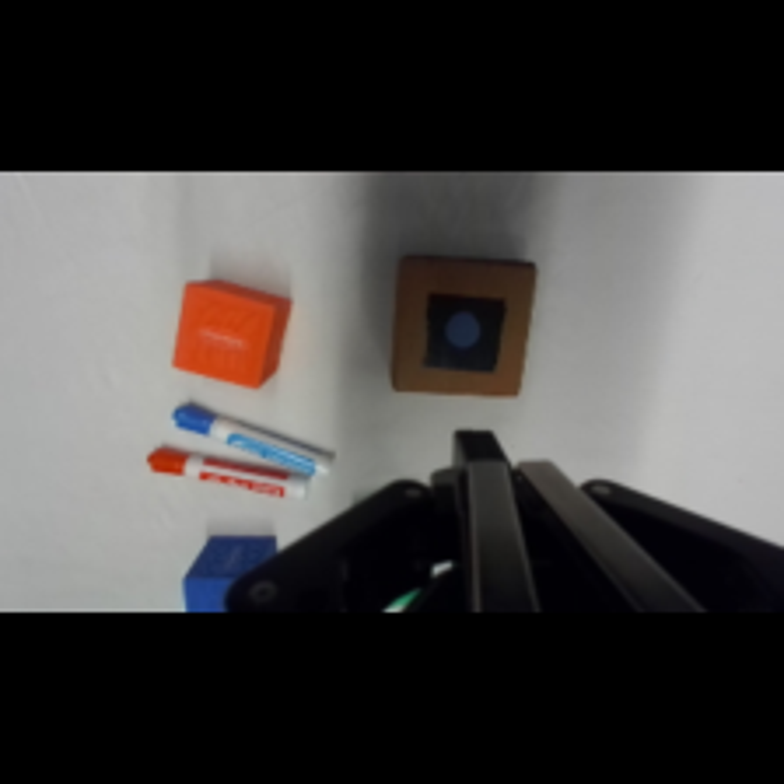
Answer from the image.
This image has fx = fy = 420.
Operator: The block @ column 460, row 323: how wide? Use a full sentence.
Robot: The block @ column 460, row 323 is roughly 86 mm across.
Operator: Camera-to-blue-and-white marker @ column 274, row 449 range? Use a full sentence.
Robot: The image puts the blue-and-white marker @ column 274, row 449 at a depth of 329 mm.
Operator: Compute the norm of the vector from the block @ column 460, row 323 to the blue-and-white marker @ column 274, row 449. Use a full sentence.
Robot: As the crow flies, the block @ column 460, row 323 to the blue-and-white marker @ column 274, row 449 is 170 mm.
